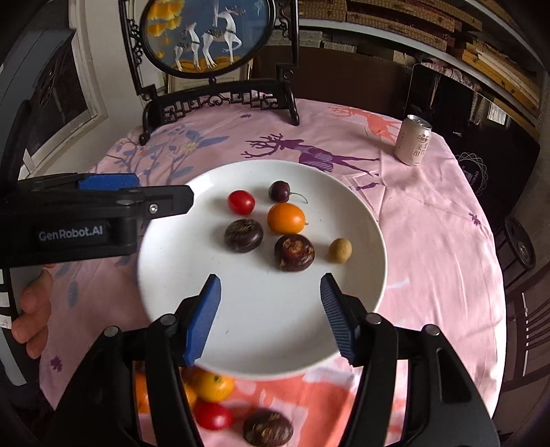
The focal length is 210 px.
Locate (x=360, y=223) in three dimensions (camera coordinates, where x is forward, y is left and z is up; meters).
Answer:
(0.223, -0.099, 0.001)

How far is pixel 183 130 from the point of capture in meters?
0.434

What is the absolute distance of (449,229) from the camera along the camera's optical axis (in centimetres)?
23.4

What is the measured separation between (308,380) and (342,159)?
1.064 ft

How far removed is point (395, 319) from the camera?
17.3 cm

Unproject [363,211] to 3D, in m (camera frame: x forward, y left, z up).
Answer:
(0.224, -0.103, 0.014)

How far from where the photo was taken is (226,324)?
0.178 m

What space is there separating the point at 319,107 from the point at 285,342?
0.554 metres

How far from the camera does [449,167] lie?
1.093ft

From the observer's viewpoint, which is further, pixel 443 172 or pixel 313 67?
pixel 313 67

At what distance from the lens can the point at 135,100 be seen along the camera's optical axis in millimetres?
1022

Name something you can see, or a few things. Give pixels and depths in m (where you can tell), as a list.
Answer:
- cherry (279,191): 0.252 m
- white plate (364,219): 0.221 m
- red tomato (241,202): 0.241 m
- pink tablecloth (430,240): 0.228 m
- longan (340,251): 0.201 m
- dark water chestnut (294,252)

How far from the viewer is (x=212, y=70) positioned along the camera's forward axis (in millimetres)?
379

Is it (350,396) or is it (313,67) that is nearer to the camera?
(350,396)

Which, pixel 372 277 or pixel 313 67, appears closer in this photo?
pixel 372 277

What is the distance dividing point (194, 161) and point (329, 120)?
32.2 cm

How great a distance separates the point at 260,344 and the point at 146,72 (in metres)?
1.614

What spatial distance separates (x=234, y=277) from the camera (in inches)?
8.19
